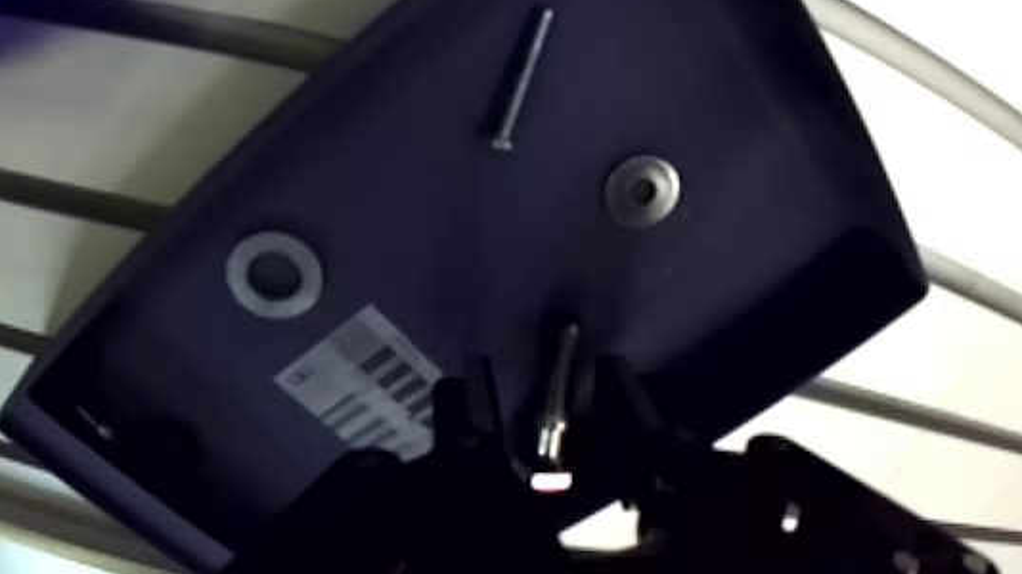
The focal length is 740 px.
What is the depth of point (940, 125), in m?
0.15
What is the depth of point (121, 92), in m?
0.16
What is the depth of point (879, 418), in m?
0.21
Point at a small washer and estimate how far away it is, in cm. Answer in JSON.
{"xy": [284, 299], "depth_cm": 17.6}
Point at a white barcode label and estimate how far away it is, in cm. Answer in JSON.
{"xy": [364, 377], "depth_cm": 19.1}
